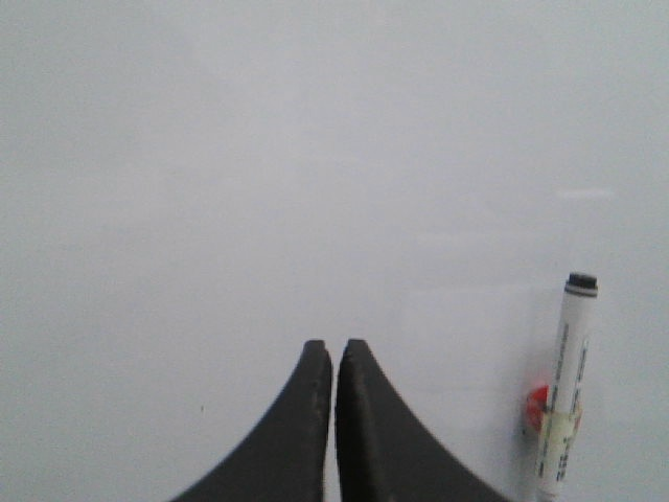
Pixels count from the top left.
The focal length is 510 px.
i need the depth for pixel (243,406)
[meters]

0.297 m

is pixel (368,155) further away than 0.4 m from cam

No

What's the distance from my viewpoint to pixel (612,23) (meters)?

0.269 m

distance pixel (243,406) and pixel (331,469)
[meters]

0.207 m

